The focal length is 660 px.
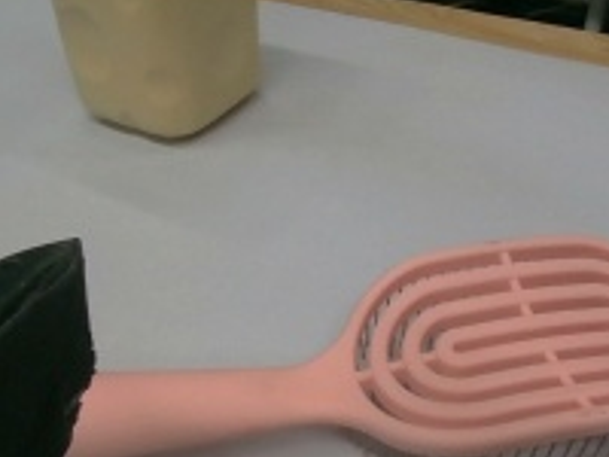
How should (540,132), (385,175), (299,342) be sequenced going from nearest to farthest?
(299,342), (385,175), (540,132)

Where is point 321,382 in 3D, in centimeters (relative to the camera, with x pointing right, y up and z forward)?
(0.5, -4.5, 19.4)

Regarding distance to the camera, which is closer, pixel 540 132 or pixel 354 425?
pixel 354 425

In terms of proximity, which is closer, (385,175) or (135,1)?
(135,1)

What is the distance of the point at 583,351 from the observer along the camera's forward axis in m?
0.19

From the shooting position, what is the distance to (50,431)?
7.8 centimetres

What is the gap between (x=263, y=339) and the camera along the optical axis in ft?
0.79

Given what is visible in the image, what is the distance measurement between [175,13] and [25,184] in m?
0.11

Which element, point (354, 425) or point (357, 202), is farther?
point (357, 202)

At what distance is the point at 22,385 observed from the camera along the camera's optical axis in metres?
0.07

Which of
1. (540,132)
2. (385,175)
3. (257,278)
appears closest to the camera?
(257,278)

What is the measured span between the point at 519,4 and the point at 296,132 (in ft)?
5.03

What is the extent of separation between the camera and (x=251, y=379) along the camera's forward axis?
196 mm

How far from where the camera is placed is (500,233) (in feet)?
0.92

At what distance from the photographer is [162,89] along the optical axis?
12.71 inches

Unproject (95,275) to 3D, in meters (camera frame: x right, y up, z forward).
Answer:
(-0.085, -0.019, 0.270)

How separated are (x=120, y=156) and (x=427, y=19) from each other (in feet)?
0.93

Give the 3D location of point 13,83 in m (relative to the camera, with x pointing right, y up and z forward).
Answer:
(-0.180, 0.090, 0.410)

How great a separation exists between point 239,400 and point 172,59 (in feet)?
0.60

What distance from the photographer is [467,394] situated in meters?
0.18

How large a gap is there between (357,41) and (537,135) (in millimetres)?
150

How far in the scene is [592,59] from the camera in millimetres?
450

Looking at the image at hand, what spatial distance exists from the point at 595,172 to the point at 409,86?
119mm
